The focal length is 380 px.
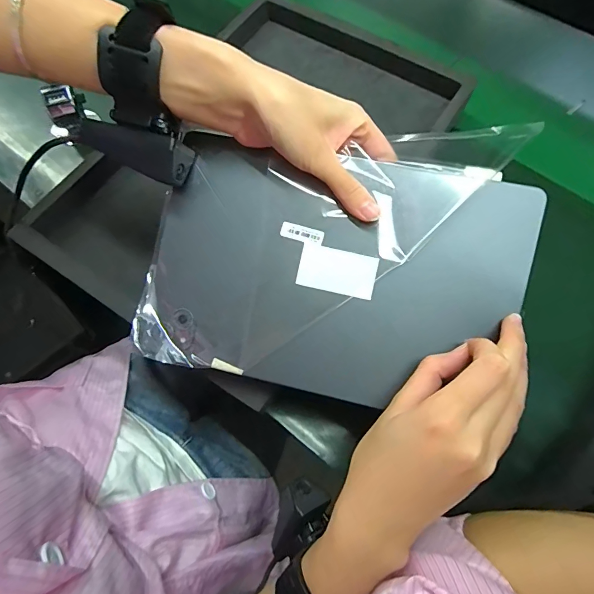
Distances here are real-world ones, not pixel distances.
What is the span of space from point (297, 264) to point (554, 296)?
27.7 cm

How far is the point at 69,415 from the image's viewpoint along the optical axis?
1.355 feet

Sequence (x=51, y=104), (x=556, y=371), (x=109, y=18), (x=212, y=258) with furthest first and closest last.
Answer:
(x=51, y=104)
(x=556, y=371)
(x=212, y=258)
(x=109, y=18)

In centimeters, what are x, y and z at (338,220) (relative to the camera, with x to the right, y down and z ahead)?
(2.8, -5.2, 26.3)

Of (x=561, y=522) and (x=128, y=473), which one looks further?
(x=128, y=473)

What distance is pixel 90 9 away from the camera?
0.698 ft

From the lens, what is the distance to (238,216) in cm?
28.0

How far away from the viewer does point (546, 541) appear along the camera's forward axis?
219 millimetres

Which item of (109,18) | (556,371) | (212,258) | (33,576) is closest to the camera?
(33,576)

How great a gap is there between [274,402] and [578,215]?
371mm

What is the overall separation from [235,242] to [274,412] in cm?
15.5

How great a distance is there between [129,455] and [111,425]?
0.157 ft

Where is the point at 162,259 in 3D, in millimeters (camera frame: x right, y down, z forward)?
(-100, -28, 284)

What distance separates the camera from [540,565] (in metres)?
0.210

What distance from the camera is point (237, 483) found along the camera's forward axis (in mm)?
477

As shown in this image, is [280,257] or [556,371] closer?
[280,257]

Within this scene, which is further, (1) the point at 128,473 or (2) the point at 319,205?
(1) the point at 128,473

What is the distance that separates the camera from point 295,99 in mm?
235

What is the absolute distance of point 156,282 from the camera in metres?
0.283

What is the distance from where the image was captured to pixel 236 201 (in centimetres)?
28.0

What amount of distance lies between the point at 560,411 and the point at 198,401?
0.441 metres

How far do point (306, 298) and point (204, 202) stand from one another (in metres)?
0.105

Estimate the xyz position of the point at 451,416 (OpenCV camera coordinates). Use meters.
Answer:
(0.081, 0.063, 0.202)
